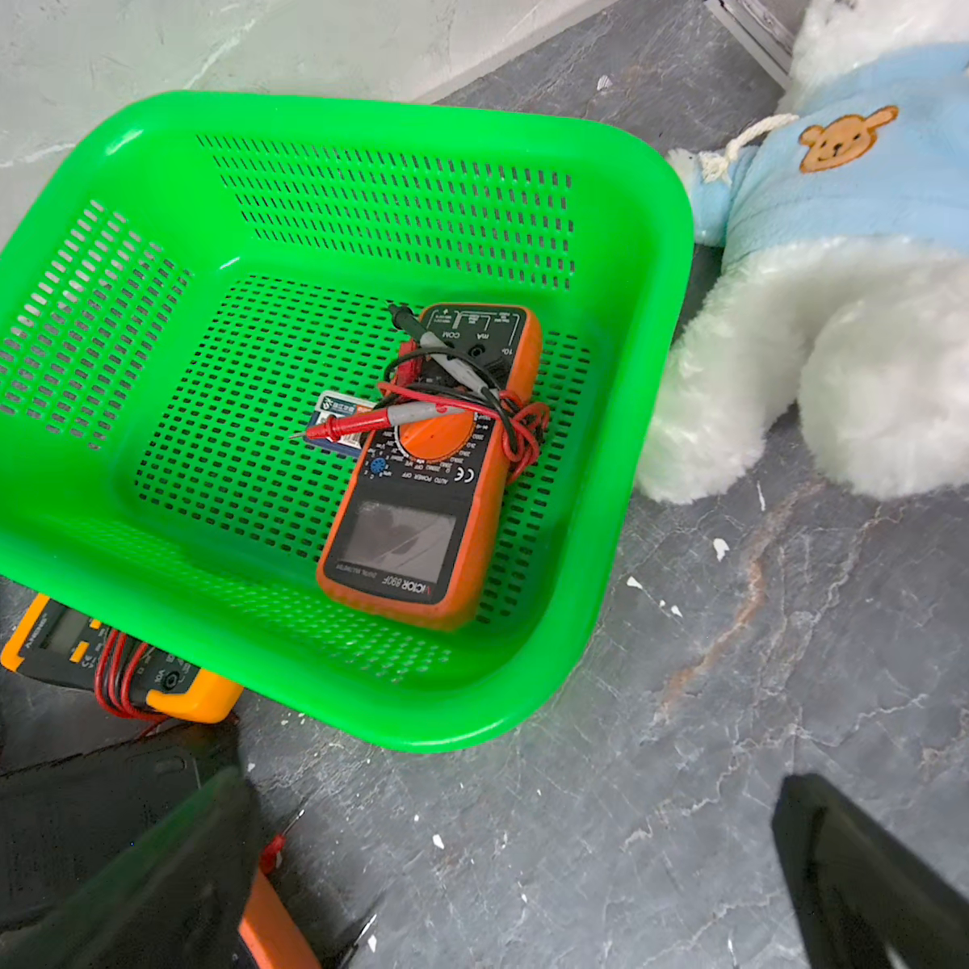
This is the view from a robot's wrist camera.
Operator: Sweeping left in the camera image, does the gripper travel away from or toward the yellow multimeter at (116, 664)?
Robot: toward
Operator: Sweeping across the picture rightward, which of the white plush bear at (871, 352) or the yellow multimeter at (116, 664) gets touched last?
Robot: the white plush bear
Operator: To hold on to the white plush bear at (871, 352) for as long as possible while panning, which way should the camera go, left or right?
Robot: right
